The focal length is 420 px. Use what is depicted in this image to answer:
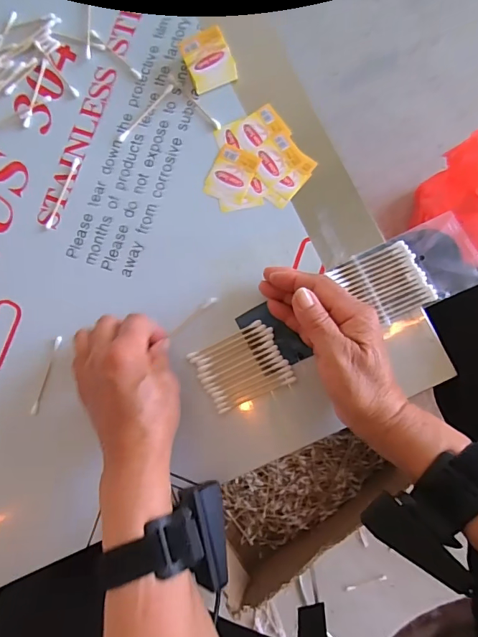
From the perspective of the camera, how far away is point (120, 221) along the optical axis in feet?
1.30

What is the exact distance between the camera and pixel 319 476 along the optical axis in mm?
728

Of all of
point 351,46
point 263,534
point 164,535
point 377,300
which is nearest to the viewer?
point 164,535

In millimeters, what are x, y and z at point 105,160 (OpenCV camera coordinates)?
(-128, -151, 402)

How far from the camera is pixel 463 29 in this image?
2.719 ft

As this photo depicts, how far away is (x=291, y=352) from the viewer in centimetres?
36.4

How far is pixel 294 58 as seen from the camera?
34.53 inches

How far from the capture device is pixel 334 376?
0.29 meters

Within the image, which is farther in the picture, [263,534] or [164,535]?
[263,534]

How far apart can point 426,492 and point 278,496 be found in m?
0.50

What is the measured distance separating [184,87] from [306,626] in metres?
0.50

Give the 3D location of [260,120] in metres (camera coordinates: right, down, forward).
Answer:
(0.020, -0.183, 0.389)

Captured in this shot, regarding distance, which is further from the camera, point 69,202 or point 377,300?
point 69,202

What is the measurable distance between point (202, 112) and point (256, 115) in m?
0.05

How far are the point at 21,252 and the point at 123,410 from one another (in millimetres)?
207

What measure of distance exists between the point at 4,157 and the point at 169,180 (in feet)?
0.55

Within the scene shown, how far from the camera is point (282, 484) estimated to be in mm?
732

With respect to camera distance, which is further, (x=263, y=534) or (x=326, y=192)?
(x=263, y=534)

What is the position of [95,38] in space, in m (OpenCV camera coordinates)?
(-0.141, -0.275, 0.414)

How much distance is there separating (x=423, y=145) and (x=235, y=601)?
875mm

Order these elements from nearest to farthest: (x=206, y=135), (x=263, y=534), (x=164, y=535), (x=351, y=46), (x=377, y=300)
(x=164, y=535) → (x=377, y=300) → (x=206, y=135) → (x=263, y=534) → (x=351, y=46)

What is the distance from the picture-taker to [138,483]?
11.03 inches

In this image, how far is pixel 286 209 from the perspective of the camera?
14.98 inches
